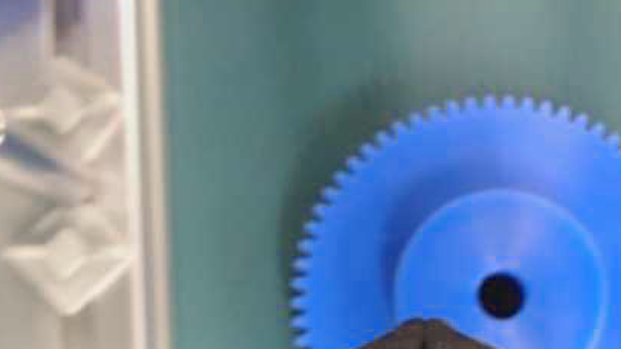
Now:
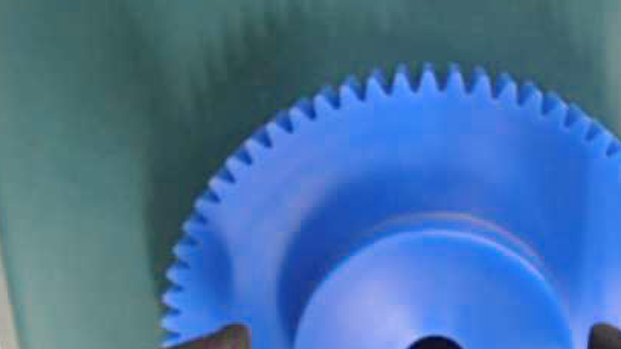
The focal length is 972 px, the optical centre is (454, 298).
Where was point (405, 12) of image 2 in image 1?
[480, 76]
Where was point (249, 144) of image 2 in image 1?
[371, 143]
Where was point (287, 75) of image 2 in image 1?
[396, 116]
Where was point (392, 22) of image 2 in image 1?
[471, 82]
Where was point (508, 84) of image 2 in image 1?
[554, 106]
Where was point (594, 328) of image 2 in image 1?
moved
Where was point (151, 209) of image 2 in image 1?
[288, 210]
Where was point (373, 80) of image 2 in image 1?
[460, 102]
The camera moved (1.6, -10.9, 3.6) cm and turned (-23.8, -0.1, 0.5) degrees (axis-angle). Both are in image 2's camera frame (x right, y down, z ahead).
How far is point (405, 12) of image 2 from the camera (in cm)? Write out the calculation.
In image 1: (480, 76)
Lens distortion: small
Without the rotation = (480, 76) rotated by (23.8, 0.1, -0.5) degrees = (483, -426)
Disparity in y = -426 - 12 = -438 px
Pixels from centre = -426 - 298 = -724 px
Depth = (focal length * move down - pixels from centre * move ahead) / disparity = (972 * (-10.9) - (-724) * 3.6) / (-438) = (-10594.8 - (-2606.4)) / (-438) = -7988.4 / (-438) = 18.2 cm
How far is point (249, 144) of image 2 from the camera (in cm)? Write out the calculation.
In image 1: (371, 143)
Lens distortion: small
Without the rotation = (371, 143) rotated by (23.8, 0.1, -0.5) degrees = (355, -329)
Disparity in y = -329 - 144 = -473 px
Pixels from centre = -329 - 298 = -627 px
Depth = (focal length * move down - pixels from centre * move ahead) / disparity = (972 * (-10.9) - (-627) * 3.6) / (-473) = (-10594.8 - (-2257.2)) / (-473) = -8337.6 / (-473) = 17.6 cm
